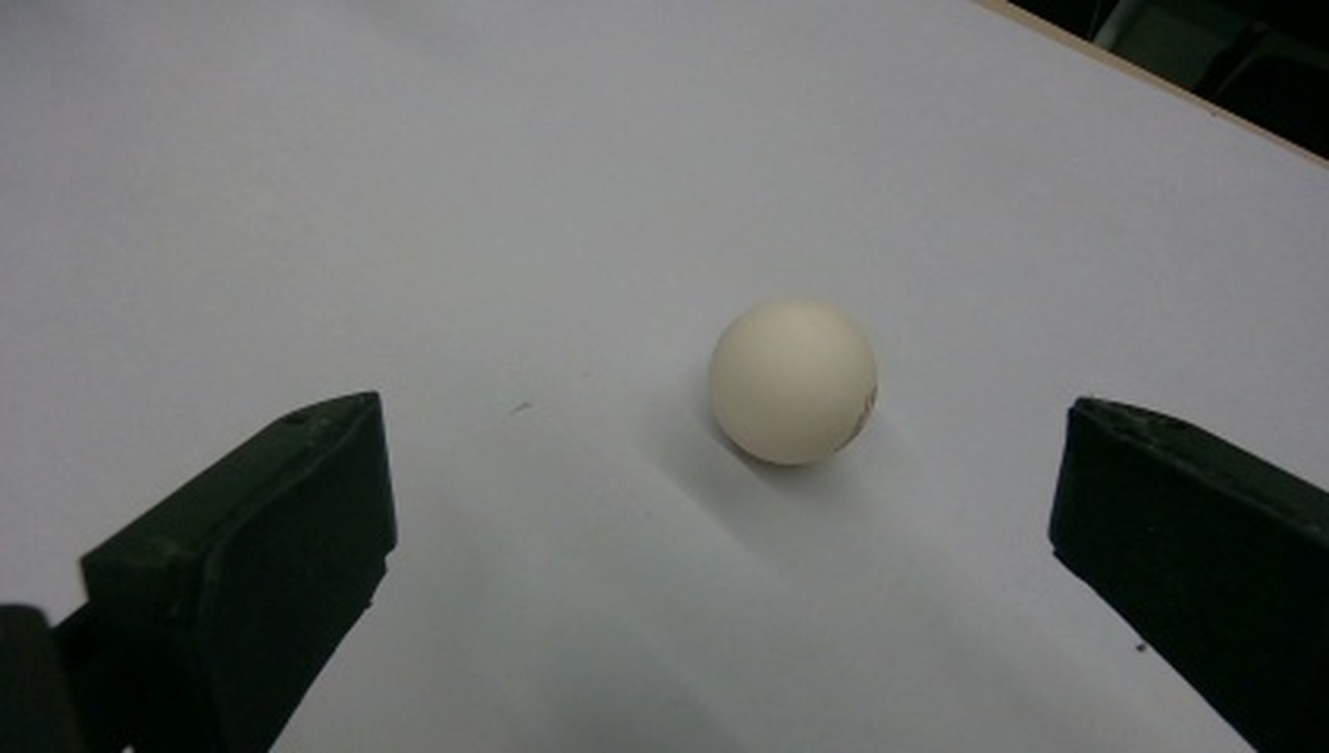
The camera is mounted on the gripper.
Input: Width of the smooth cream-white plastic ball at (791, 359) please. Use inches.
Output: 1.5 inches, roughly.
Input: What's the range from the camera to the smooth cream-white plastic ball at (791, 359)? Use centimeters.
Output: I'd say 14.8 centimeters.
